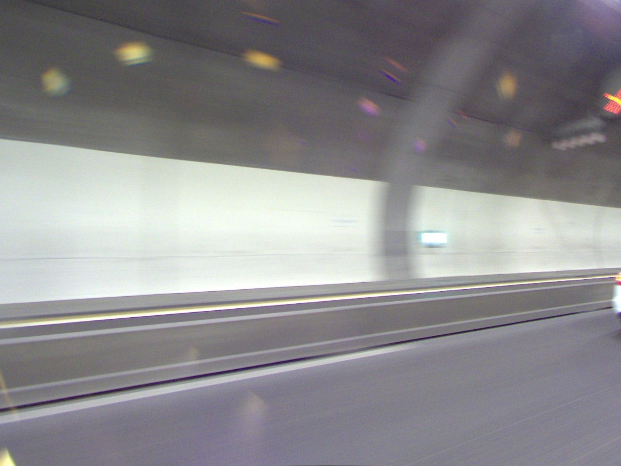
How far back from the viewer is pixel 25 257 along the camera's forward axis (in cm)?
773

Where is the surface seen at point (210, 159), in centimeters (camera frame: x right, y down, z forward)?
(-234, -168, 917)

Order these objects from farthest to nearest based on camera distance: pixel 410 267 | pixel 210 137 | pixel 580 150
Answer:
pixel 580 150 > pixel 410 267 > pixel 210 137

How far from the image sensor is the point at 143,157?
852 centimetres

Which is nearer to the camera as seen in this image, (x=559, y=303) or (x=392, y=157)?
(x=559, y=303)

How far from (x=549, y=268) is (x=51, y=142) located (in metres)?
17.7

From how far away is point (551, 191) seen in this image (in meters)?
15.7

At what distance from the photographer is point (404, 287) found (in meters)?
10.3

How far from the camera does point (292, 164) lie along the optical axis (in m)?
10.1

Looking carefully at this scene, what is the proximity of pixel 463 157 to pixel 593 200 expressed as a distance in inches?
389

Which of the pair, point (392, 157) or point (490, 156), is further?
point (490, 156)

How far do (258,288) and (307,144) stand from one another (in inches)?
150

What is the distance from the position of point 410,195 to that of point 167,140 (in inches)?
294

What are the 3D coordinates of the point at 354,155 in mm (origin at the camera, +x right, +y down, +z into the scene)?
(1268, -2106, 10799)

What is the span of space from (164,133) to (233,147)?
60.8 inches

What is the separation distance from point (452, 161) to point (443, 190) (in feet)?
3.14

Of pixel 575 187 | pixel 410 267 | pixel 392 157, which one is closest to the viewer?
pixel 392 157

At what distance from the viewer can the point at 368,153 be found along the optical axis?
10.9m

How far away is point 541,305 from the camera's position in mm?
6896

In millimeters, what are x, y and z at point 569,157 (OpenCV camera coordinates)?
(10531, -2958, 15028)

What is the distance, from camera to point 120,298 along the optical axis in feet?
26.4

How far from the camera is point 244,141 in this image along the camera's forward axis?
30.5ft

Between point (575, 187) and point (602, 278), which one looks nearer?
point (602, 278)
